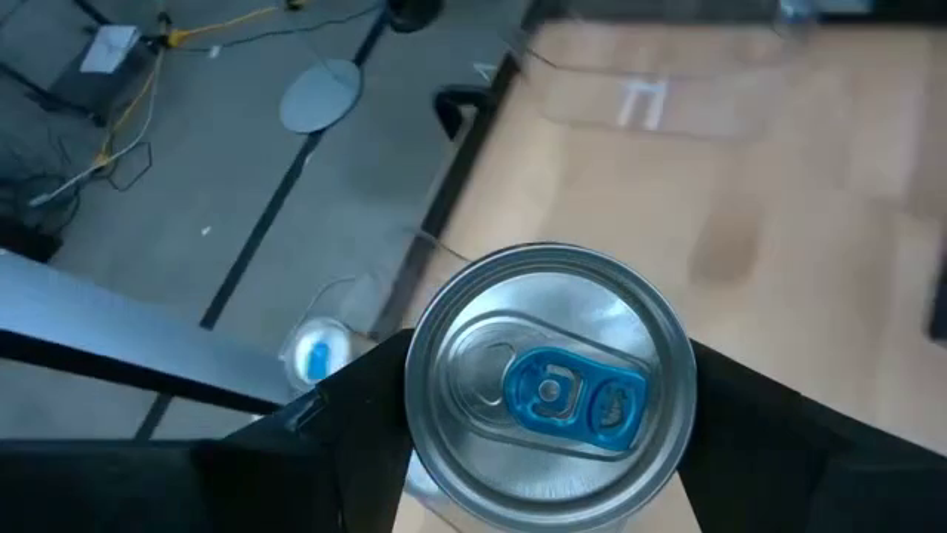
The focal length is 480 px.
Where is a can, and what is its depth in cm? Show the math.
Location: (551, 370)
Opposite edges: (406, 387), (694, 387)
Size in pixels = 694 - 406 = 288 px
Real size ≈ 5.2 cm
Depth = focal length · real size / size in pixels = 480 · 5.2 / 288 = 8.7 cm
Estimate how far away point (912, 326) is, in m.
0.341
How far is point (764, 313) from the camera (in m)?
0.375
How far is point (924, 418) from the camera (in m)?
0.318
